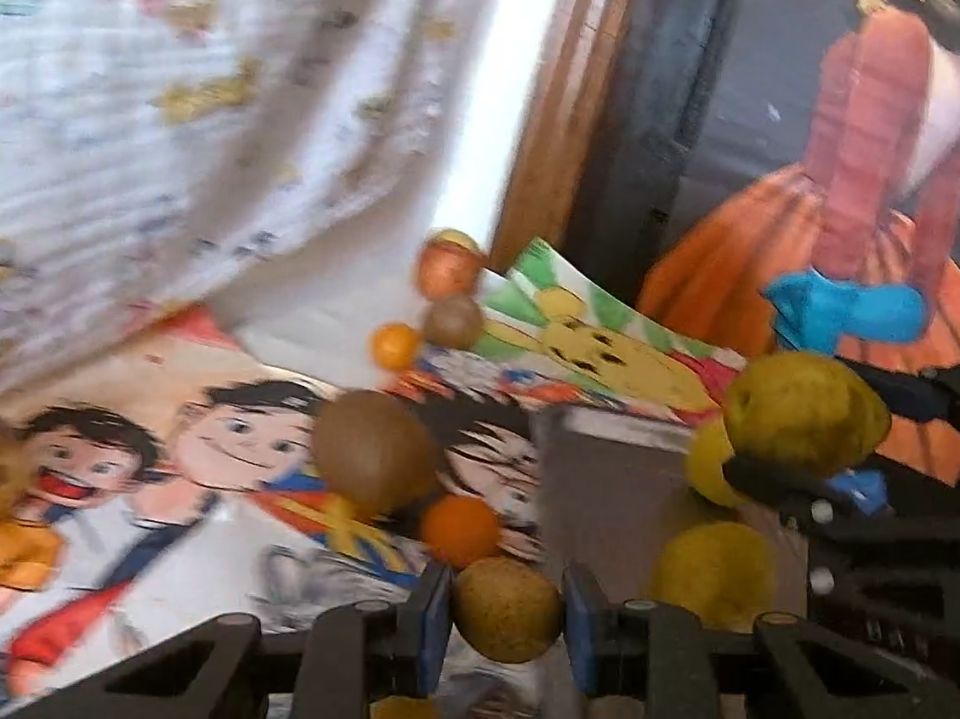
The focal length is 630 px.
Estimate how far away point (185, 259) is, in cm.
31.0
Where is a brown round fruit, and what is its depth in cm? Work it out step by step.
Position in the image: (375, 455)
Edge pixels: (345, 393), (402, 507)
Span in the image = sqrt((402 - 345)^2 + (507 - 393)^2) = 127 px
Physical span ≈ 5.7 cm
Depth = focal length * physical span / span in the image = 630 * 5.7 / 127 = 28.3 cm
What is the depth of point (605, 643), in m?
0.10
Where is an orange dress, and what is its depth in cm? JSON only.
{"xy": [824, 211], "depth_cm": 74.3}
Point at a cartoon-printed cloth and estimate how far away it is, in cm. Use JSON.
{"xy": [110, 72], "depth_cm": 19.3}
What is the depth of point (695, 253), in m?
0.82
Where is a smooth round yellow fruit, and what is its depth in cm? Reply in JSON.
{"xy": [715, 571], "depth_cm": 23.2}
